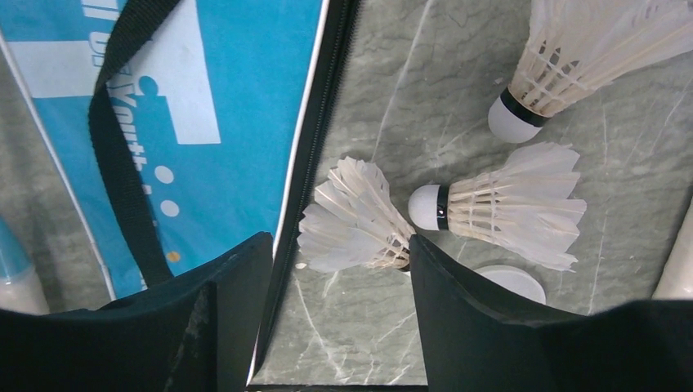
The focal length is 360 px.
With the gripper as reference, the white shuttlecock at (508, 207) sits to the right.
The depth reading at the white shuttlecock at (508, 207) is 17 centimeters.
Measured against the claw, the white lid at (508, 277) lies right.
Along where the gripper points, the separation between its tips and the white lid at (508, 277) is 3 centimeters.
